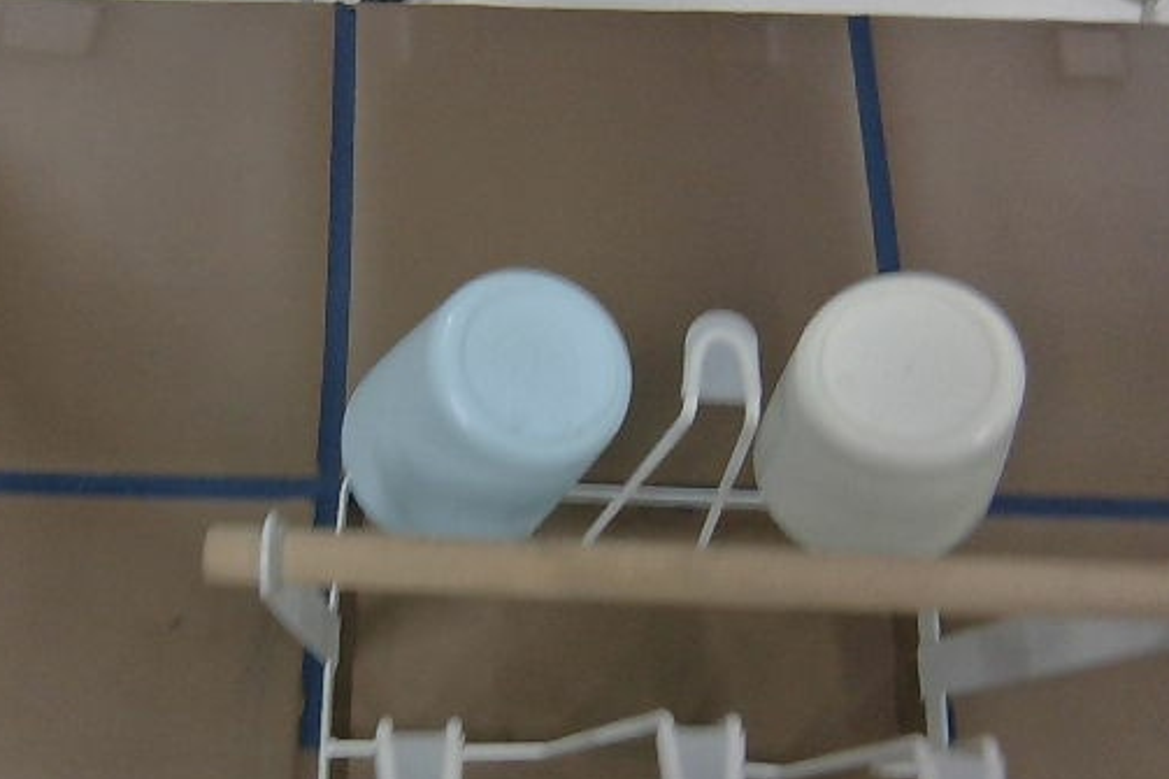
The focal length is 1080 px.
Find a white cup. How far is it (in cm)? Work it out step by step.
Position in the image: (893, 412)
Endpoints: (781, 380), (1006, 455)
Span in pixels = √((1006 - 781)² + (455 - 380)²) = 237 px
Physical span ≈ 6.4 cm
Distance from the camera = focal length · physical span / span in pixels = 1080 · 6.4 / 237 = 29.2 cm
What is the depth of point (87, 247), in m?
0.468
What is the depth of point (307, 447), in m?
0.443
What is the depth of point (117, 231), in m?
0.470
